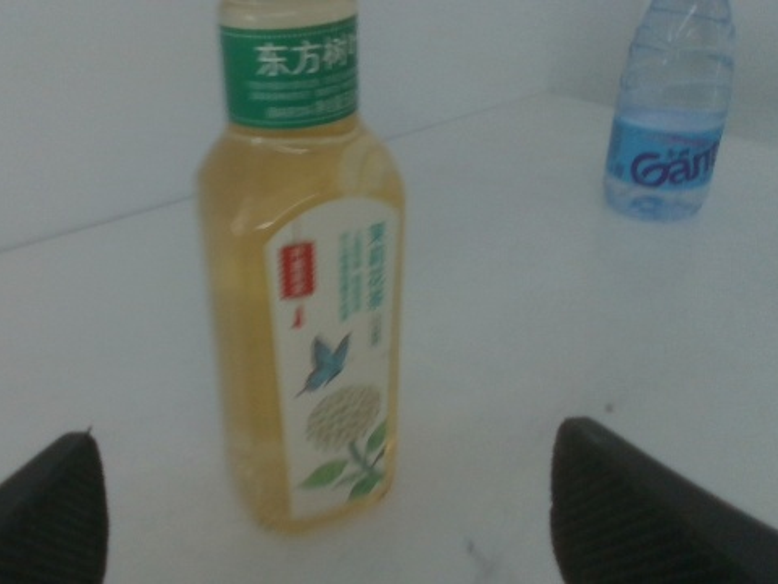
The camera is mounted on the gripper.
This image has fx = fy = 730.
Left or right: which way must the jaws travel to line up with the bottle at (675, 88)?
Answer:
Right.
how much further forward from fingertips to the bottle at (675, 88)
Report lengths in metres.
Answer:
Still 0.34 metres.
